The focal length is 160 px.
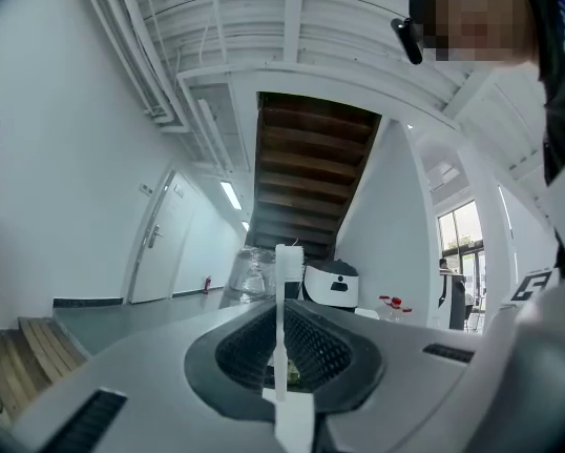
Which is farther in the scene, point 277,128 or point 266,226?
point 266,226

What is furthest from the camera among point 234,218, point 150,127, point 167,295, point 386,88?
point 234,218

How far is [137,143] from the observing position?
127.4 cm

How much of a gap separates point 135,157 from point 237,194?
2342 mm

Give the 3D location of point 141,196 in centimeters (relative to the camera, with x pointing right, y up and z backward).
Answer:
(-173.7, 36.3, -153.1)

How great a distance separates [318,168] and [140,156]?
6.971ft

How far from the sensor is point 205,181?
9.836 ft

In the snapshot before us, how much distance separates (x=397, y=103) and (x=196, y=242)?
376.9 centimetres

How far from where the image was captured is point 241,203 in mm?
3760

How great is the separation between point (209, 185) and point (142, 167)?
1763 mm

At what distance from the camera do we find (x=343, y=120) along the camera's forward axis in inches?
54.72

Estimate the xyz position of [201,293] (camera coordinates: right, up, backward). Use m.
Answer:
(-1.941, -1.637, -3.405)

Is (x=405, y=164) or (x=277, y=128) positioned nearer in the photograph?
(x=405, y=164)

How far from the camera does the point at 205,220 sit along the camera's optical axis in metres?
3.298

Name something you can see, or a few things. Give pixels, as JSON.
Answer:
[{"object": "toothbrush", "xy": [286, 263]}]

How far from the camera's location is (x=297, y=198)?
209.1 cm

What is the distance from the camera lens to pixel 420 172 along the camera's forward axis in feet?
3.165

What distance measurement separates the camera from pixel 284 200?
2075mm
